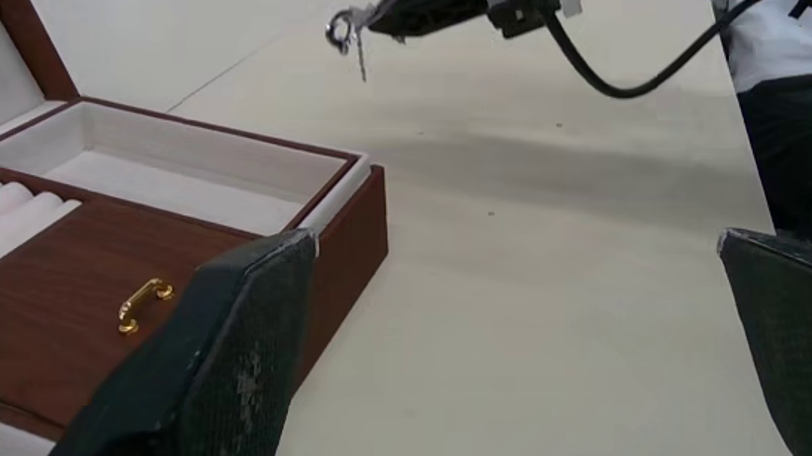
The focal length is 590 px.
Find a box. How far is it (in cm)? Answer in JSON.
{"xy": [172, 190], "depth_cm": 27.4}
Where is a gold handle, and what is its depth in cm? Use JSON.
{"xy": [156, 287], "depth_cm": 18.5}
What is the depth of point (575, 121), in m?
0.409
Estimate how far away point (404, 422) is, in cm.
21.5
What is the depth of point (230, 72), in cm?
47.1
